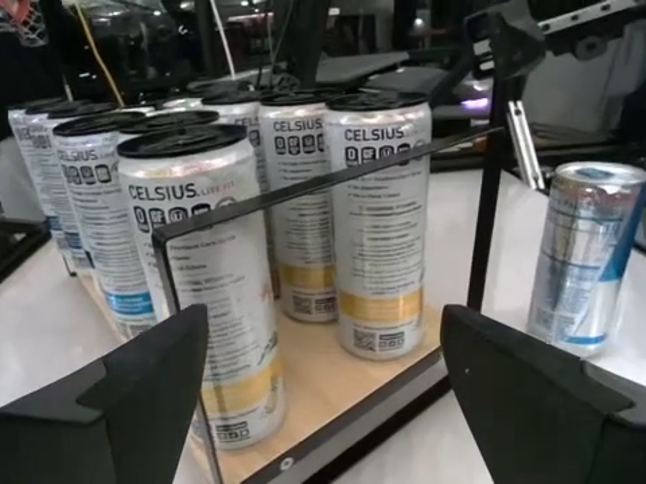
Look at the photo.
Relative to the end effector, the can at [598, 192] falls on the right.
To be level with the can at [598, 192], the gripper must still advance 175 millimetres.
